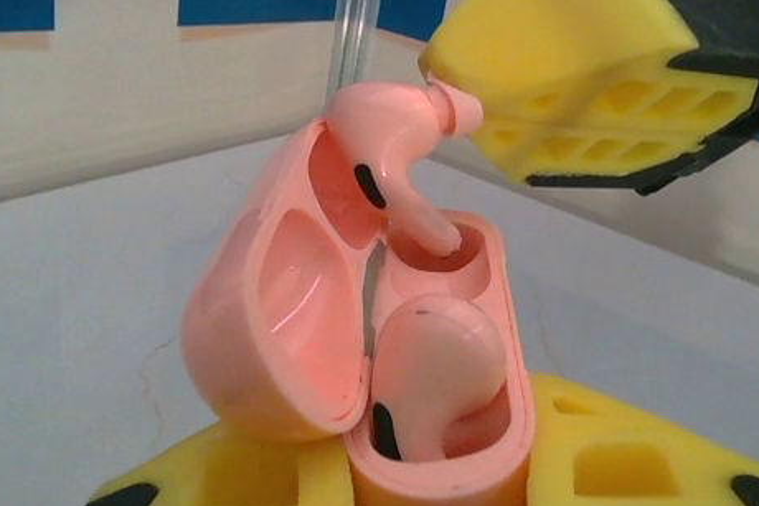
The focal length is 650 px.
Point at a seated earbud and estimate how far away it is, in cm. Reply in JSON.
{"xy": [438, 373], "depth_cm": 6.9}
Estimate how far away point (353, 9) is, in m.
0.855
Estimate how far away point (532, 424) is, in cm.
7.0
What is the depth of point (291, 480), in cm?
6.8
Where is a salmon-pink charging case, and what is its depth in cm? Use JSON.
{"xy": [246, 361], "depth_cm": 5.9}
